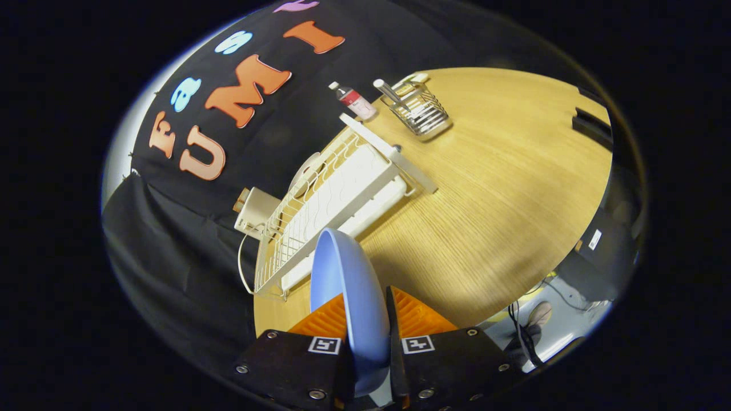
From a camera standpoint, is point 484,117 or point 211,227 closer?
point 484,117

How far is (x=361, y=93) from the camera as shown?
643mm

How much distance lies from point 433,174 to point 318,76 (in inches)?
28.16

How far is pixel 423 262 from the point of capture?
0.18 m

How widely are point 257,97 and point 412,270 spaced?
2.886ft

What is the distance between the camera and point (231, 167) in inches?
27.81

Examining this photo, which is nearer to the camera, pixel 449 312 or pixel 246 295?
pixel 449 312

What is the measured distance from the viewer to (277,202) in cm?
66.3

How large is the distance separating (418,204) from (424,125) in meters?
0.15

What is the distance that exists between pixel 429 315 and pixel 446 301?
0.06 meters

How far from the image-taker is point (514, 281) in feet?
0.34

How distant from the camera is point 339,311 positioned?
101 mm

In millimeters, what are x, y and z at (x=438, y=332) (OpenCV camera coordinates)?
(35, 70, 73)

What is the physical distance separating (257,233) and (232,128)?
1.850ft

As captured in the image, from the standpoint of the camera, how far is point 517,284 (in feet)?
0.33

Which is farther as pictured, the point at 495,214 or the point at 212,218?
the point at 212,218

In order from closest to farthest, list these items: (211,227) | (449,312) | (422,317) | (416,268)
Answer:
1. (422,317)
2. (449,312)
3. (416,268)
4. (211,227)

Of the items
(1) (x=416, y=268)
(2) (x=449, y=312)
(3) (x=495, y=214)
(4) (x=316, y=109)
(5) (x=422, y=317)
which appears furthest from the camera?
(4) (x=316, y=109)

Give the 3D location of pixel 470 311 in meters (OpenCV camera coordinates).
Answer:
(0.083, 0.093, 0.117)

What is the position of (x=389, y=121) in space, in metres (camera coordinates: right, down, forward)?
(0.056, -0.295, 0.465)

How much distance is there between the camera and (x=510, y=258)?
0.392ft

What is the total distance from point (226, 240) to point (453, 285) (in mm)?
1081

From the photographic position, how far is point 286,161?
78.2cm
